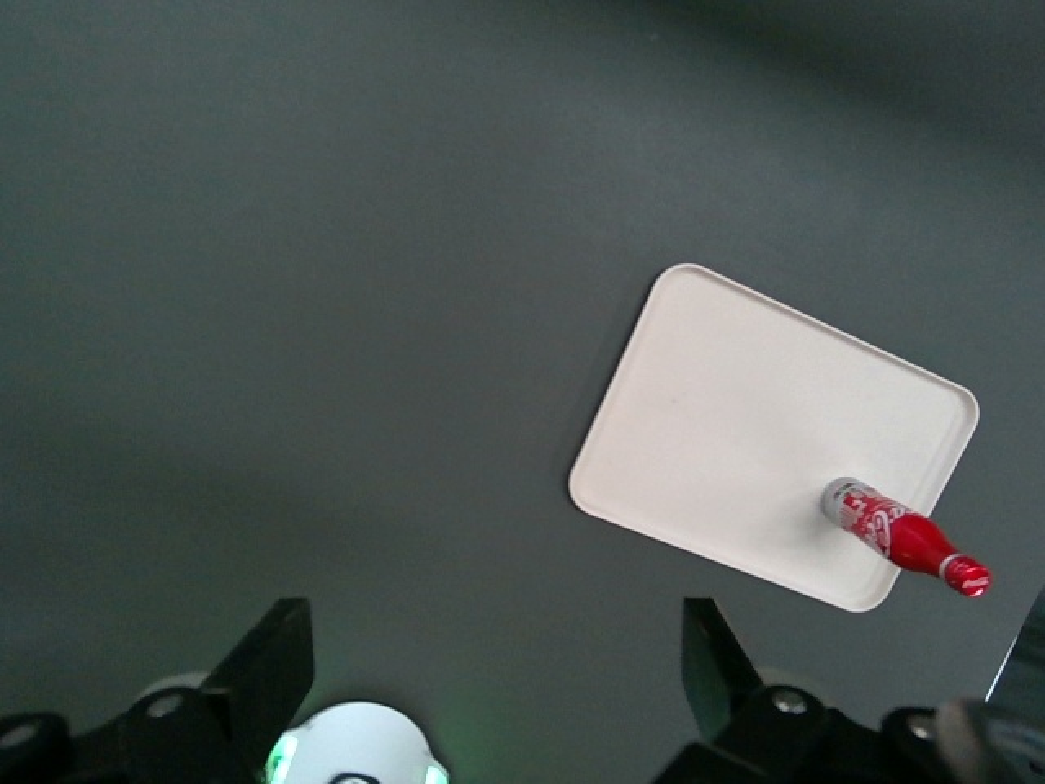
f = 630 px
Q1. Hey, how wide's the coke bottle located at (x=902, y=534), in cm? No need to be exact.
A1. Approx. 5 centimeters

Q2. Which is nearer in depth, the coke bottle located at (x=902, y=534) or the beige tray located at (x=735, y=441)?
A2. The coke bottle

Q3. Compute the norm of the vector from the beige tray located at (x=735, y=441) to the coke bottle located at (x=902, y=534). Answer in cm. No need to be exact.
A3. Approx. 16 centimeters

